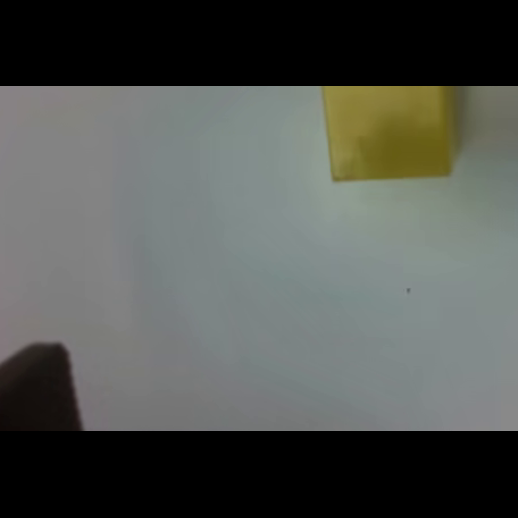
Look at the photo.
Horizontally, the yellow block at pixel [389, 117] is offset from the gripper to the right.
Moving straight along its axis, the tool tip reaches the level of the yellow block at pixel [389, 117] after 13.0 cm.
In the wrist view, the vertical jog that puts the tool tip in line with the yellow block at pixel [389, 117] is 0.6 cm up.
